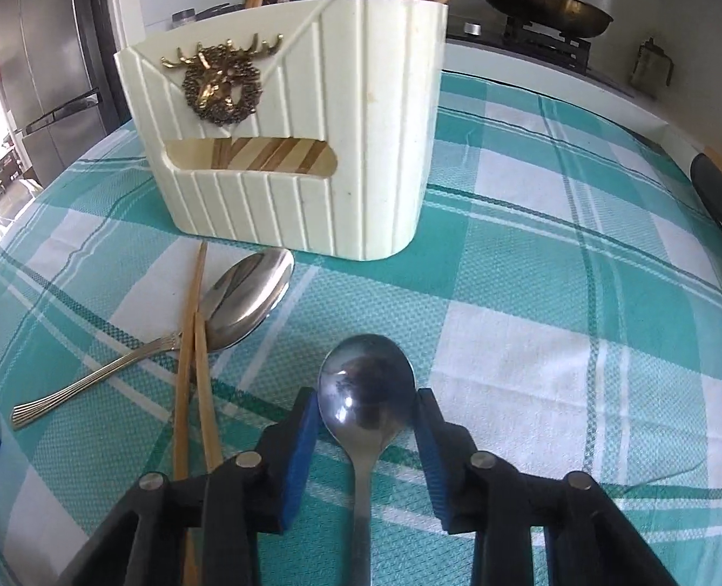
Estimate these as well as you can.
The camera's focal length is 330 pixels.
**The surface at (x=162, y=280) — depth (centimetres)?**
16.6

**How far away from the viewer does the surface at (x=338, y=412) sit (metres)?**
0.111

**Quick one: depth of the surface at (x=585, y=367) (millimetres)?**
130

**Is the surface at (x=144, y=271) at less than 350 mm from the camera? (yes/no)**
yes

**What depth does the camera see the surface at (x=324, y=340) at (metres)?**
0.143

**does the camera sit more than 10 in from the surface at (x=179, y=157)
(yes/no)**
no

